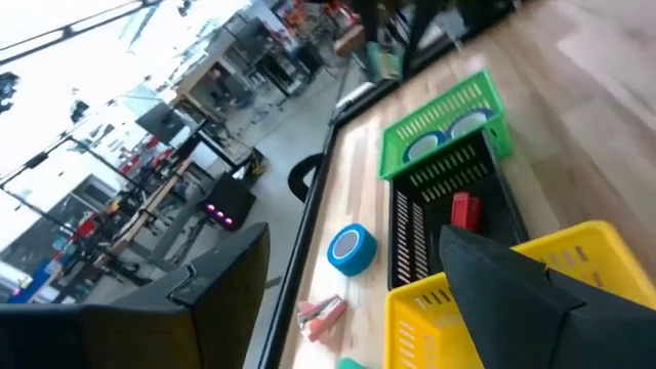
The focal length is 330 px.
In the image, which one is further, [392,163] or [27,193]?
[27,193]

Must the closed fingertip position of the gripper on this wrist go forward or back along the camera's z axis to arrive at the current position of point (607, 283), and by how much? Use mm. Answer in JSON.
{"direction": "forward", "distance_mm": 87}

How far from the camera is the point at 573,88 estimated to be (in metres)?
0.354

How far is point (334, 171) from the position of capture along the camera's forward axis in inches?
25.52

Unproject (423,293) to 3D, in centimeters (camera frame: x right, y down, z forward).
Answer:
(7.1, 8.1, 25.2)

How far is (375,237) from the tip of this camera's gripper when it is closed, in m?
0.321

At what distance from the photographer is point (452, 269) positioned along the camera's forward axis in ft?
0.321

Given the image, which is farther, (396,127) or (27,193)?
(27,193)

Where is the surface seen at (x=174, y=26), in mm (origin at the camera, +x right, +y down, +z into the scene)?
(-1900, -1967, 4009)

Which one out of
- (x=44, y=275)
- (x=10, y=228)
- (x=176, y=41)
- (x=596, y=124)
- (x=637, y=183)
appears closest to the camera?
(x=637, y=183)

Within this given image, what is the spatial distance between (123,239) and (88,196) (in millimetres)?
861

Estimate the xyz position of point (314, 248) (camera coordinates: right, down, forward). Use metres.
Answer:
(-0.025, 0.093, 0.507)

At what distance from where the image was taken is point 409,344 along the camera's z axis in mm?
248

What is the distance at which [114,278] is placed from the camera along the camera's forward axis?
3.594 m

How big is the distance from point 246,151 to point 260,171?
392 millimetres

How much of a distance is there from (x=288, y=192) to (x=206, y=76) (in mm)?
2111

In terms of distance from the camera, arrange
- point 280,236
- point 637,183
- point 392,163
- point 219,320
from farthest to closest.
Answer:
point 280,236
point 392,163
point 637,183
point 219,320

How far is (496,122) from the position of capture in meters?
0.328

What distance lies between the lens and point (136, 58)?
389.4cm

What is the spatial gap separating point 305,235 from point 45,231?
3997 millimetres

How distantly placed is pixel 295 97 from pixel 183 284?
4.572 meters

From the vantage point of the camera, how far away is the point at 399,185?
38.1 centimetres

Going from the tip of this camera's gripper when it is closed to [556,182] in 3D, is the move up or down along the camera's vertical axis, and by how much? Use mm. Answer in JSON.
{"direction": "up", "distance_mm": 23}

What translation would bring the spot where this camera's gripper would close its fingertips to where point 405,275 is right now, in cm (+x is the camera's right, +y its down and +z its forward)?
(5.6, 5.8, 18.3)

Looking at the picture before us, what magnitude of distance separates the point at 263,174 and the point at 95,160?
5.827 feet

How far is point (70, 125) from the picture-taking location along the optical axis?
3405 mm

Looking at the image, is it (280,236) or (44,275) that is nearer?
(280,236)
